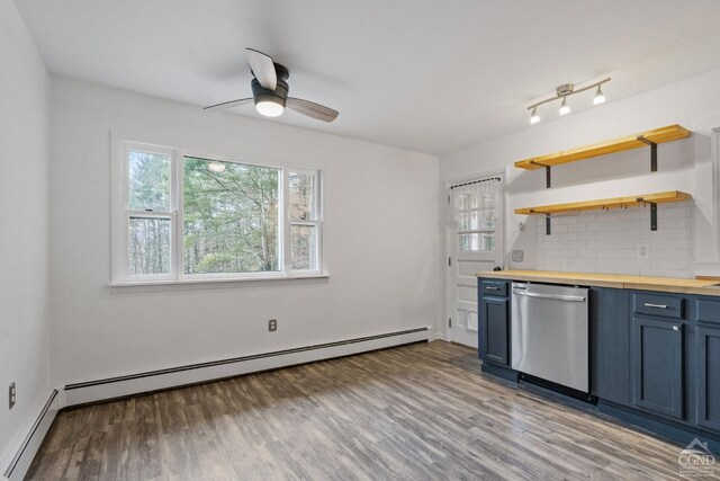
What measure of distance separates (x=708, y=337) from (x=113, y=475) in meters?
3.53

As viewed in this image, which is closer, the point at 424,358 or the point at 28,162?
the point at 28,162

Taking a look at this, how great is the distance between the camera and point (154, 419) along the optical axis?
8.21ft

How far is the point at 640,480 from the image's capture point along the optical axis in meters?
1.83

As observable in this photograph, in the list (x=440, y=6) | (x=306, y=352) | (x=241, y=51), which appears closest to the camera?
(x=440, y=6)

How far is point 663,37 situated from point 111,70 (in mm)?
3750

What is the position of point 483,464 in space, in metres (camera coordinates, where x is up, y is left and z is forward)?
(-1.28, -0.70, 1.97)

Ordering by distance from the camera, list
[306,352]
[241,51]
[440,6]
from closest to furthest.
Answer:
1. [440,6]
2. [241,51]
3. [306,352]

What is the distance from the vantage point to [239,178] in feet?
11.6

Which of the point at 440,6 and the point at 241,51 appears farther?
the point at 241,51

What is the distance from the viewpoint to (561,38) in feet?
7.11

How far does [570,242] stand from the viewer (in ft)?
11.1

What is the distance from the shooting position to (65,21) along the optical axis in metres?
2.03

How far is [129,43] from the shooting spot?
2234mm

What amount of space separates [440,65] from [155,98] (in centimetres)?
242

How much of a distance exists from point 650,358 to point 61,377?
4261 millimetres

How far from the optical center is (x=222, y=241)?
11.2 ft

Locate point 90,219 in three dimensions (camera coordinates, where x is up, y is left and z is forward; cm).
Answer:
(17, 215, 276)

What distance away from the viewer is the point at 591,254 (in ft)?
10.6

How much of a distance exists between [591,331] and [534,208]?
123cm

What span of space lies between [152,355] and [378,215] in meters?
2.78

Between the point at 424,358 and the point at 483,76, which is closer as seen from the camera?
the point at 483,76

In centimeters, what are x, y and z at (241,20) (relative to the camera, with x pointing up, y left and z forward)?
(128, 69, 201)
